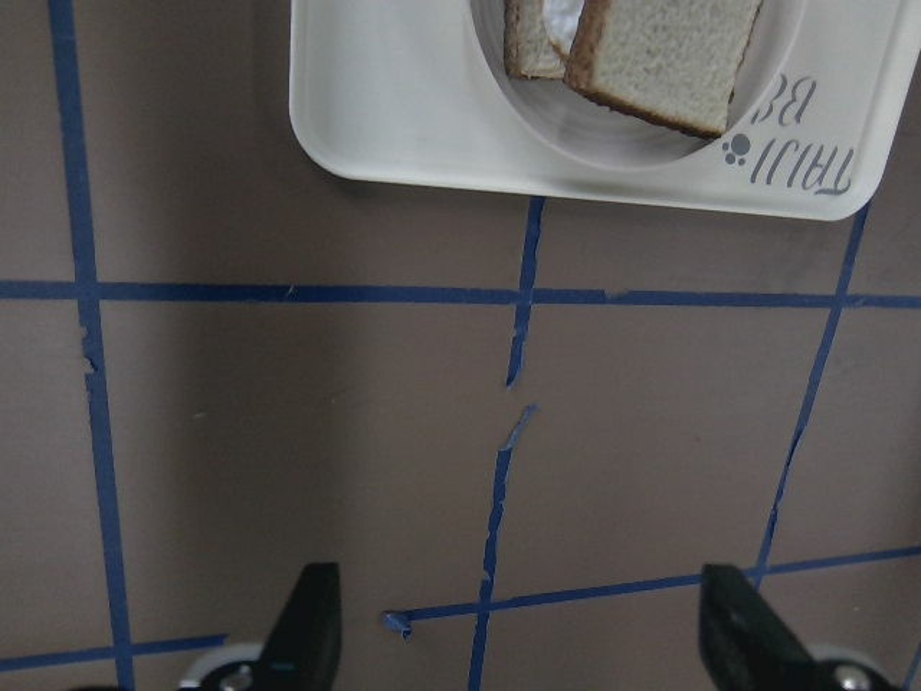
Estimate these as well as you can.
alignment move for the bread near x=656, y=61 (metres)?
I'd say 0.083 metres to the right and 0.180 metres up.
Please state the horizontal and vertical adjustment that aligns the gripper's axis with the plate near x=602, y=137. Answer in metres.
The in-plane displacement from the gripper axis to the plate near x=602, y=137 amounts to 0.065 metres to the right and 0.152 metres up.
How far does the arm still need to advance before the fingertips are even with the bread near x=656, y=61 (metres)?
Roughly 0.197 metres.
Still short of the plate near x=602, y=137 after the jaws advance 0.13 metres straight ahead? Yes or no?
Yes.
